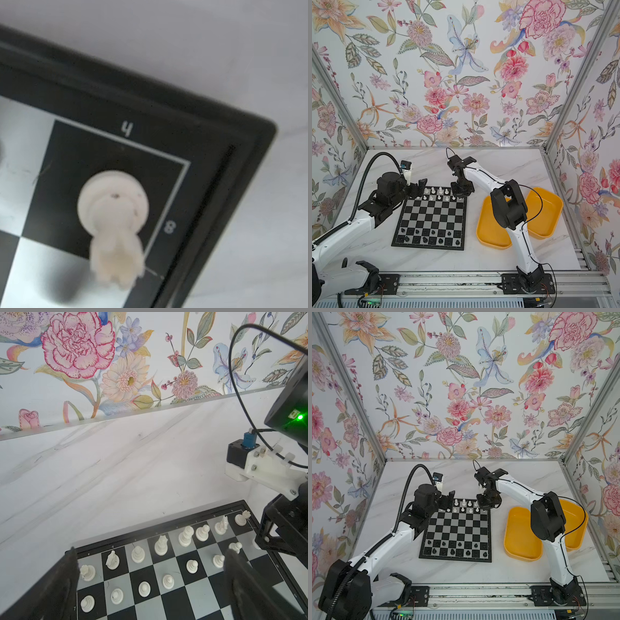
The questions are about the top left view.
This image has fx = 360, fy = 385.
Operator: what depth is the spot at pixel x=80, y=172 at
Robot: 9.5 centimetres
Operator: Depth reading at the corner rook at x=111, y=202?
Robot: 8.9 centimetres
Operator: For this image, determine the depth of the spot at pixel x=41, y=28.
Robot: 10.1 centimetres
